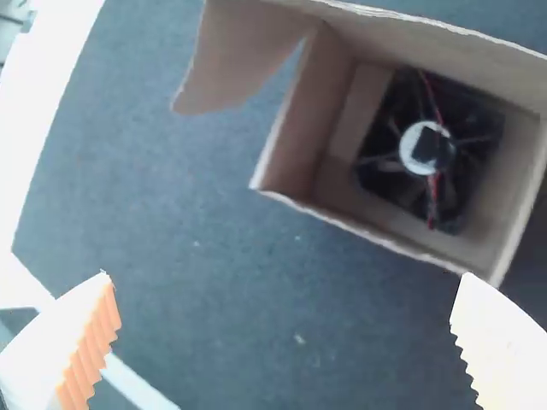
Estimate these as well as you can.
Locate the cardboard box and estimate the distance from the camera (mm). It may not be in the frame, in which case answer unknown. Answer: column 301, row 145, 335 millimetres
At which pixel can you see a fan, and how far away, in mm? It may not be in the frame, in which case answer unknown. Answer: column 425, row 159, 315 millimetres
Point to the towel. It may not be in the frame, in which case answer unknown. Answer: unknown
